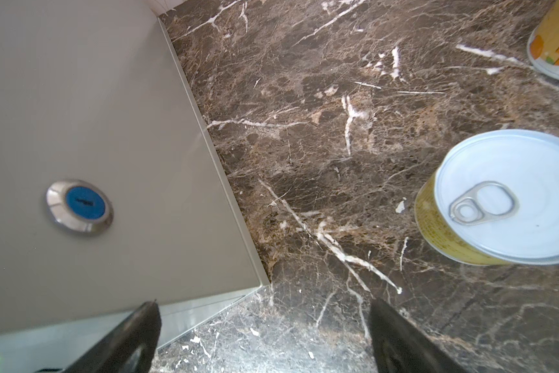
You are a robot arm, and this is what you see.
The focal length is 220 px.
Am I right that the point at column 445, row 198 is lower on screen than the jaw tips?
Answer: No.
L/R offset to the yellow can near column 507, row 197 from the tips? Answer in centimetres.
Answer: Right 14.5 centimetres.
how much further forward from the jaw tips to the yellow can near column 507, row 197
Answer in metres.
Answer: Around 0.048 metres.
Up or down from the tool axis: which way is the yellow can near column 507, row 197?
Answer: Up.
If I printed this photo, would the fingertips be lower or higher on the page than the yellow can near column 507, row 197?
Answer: Lower.
